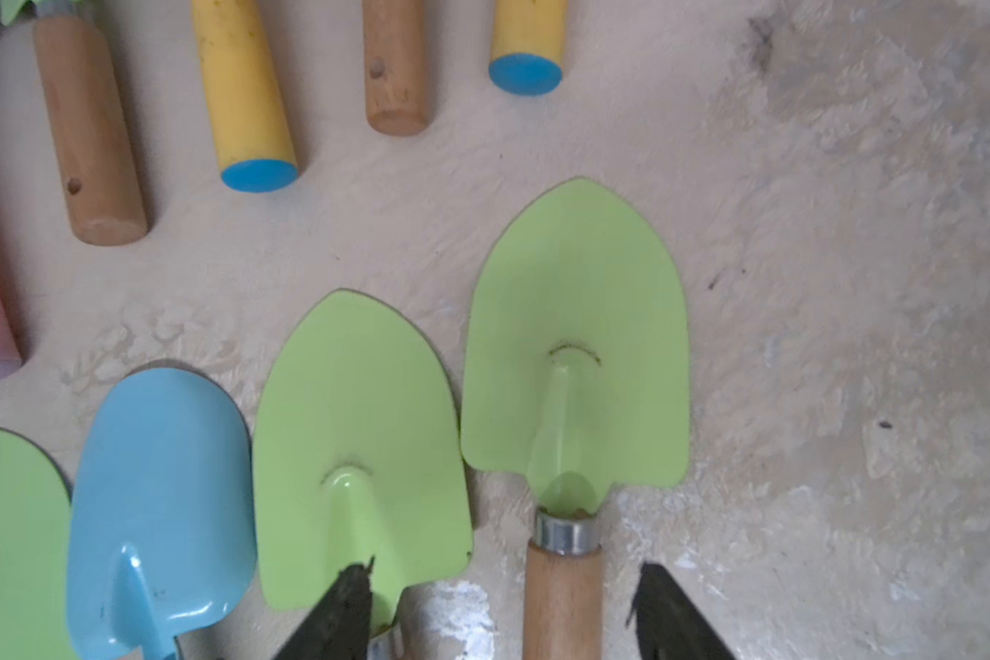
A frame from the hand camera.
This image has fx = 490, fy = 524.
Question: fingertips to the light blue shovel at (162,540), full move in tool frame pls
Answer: left: 11.2 centimetres, down: 4.1 centimetres, forward: 4.9 centimetres

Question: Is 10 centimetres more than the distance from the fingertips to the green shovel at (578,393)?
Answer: yes

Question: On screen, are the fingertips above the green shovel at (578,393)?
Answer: no

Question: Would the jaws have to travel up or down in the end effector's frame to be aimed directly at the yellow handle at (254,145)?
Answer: up

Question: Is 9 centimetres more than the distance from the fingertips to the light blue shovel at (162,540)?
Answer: no

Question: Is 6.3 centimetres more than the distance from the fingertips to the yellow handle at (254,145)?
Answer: no

